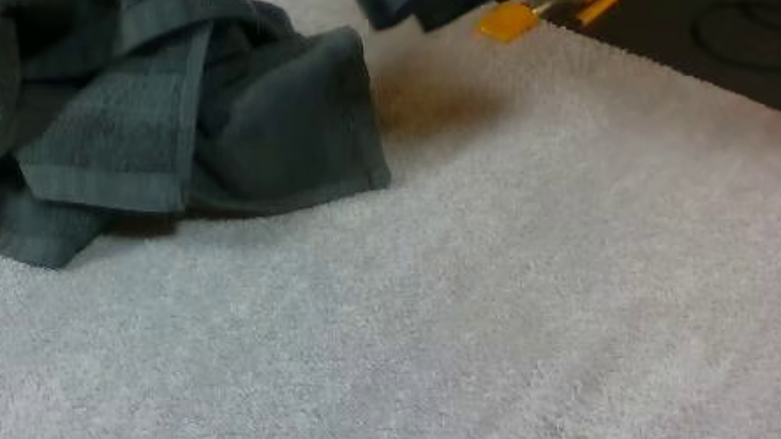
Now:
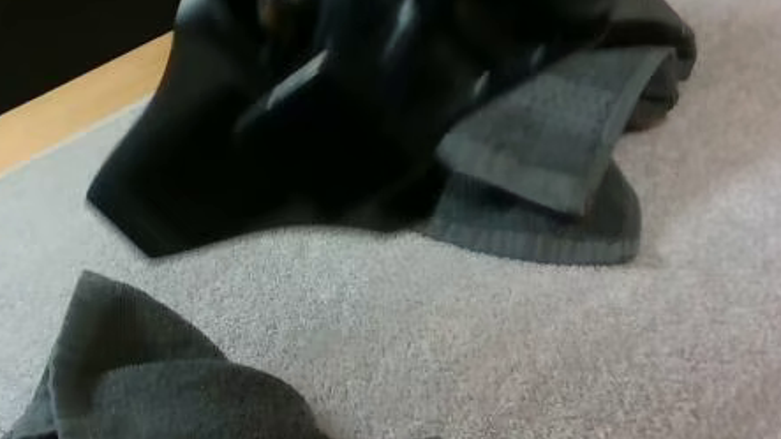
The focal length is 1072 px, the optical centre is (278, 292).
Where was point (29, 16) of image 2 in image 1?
out of view
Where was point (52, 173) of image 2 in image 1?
out of view
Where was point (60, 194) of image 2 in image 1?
out of view
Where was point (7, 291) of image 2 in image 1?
out of view
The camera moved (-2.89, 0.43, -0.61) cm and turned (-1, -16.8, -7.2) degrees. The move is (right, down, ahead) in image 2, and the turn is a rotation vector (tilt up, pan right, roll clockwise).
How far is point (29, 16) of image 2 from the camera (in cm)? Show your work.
Same point in image 1: out of view, so can't triangulate
Depth by eye ≈ 78.2 cm
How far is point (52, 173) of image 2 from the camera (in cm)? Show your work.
Same point in image 1: out of view, so can't triangulate
Depth by eye ≈ 61.9 cm
